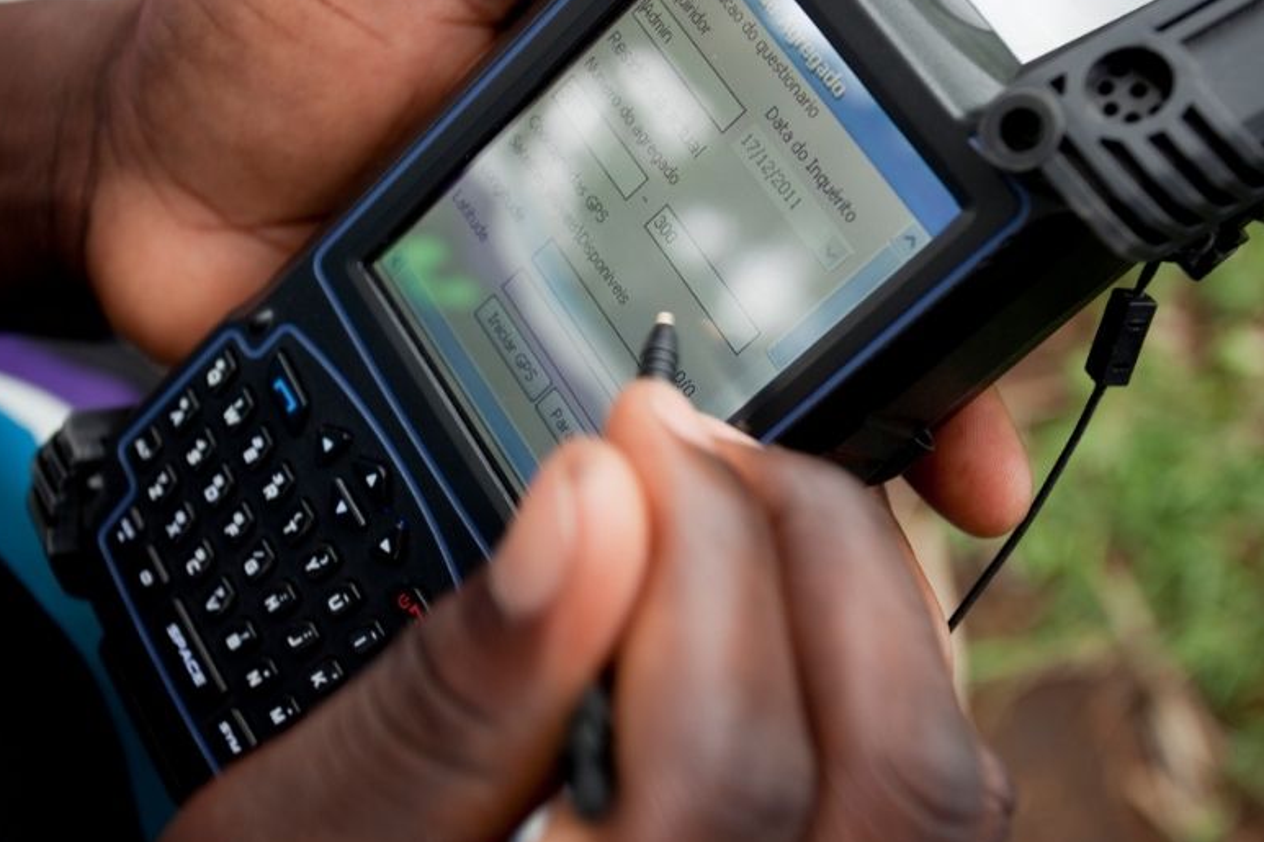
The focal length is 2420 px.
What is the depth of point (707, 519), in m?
0.316
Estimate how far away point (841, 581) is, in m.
0.320
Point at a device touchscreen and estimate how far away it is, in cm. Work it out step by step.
Pixel: (666, 210)
Opposite edges: (440, 371), (852, 74)
Size in the image = sqrt((852 - 440)^2 + (371 - 74)^2) = 508 px
Actual size ≈ 8.3 cm
Distance = focal length * actual size / size in the image = 2420 * 8.3 / 508 = 39.5 cm
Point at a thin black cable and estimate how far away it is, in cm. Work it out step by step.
Pixel: (1044, 486)
Opposite edges: (954, 630), (1156, 265)
Size in the image = sqrt((1156 - 954)^2 + (630 - 265)^2) = 417 px
Actual size ≈ 7.2 cm
Distance = focal length * actual size / size in the image = 2420 * 7.2 / 417 = 41.8 cm
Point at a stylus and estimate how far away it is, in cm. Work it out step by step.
Pixel: (599, 698)
Opposite edges: (579, 815), (664, 313)
Size in the image = sqrt((664 - 579)^2 + (815 - 313)^2) = 509 px
Actual size ≈ 6.6 cm
Distance = focal length * actual size / size in the image = 2420 * 6.6 / 509 = 31.4 cm
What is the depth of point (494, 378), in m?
0.415
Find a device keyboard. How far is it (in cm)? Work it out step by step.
Pixel: (267, 541)
Opposite edges: (267, 350), (270, 736)
Size in the image = sqrt((270 - 267)^2 + (736 - 350)^2) = 386 px
Actual size ≈ 6.8 cm
Distance = focal length * actual size / size in the image = 2420 * 6.8 / 386 = 42.6 cm
